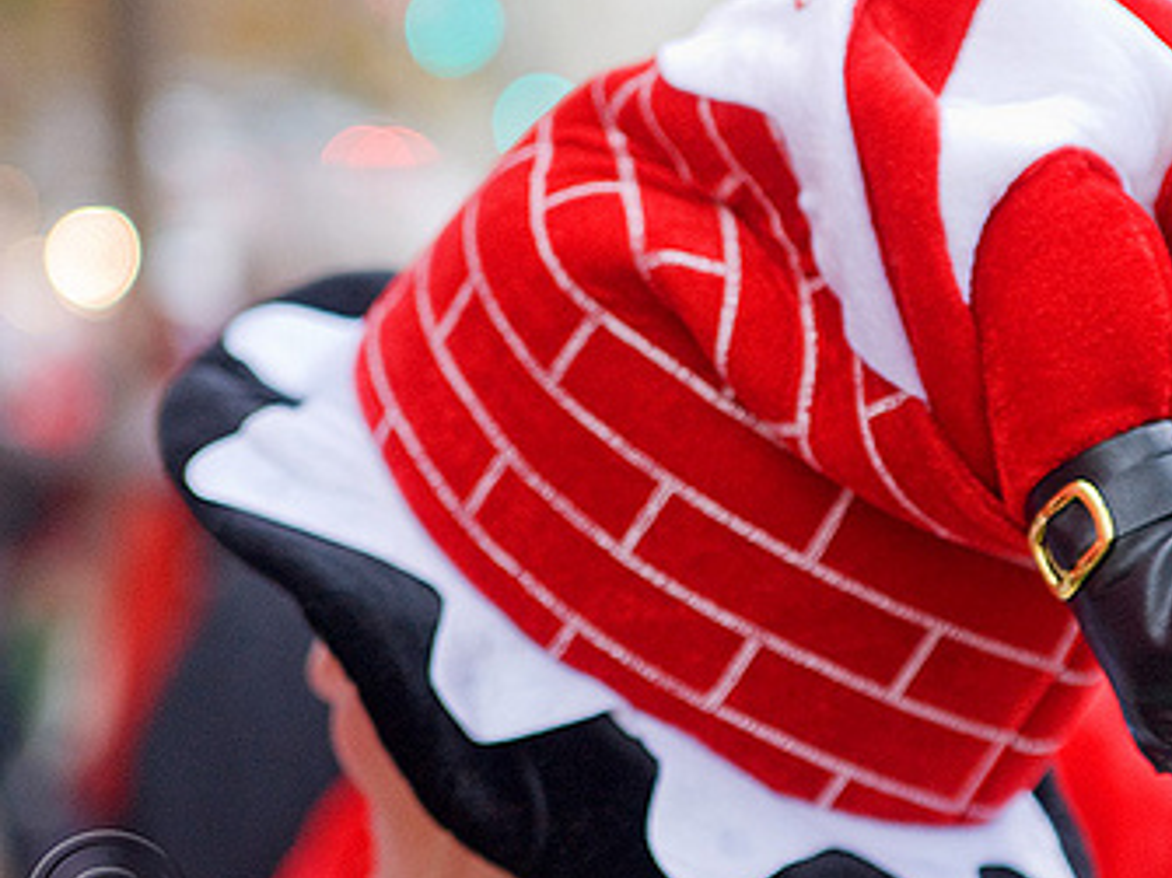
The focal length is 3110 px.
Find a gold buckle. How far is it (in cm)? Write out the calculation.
Location: (1089, 554)
Edge pixels: (1058, 596), (1086, 484)
Size in the image = sqrt((1086 - 1058)^2 + (596 - 484)^2) = 115 px
Actual size ≈ 3.4 cm
Depth = focal length * actual size / size in the image = 3110 * 3.4 / 115 = 91.9 cm
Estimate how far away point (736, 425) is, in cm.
106.7
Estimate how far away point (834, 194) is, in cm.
102.2
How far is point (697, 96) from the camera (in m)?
1.074
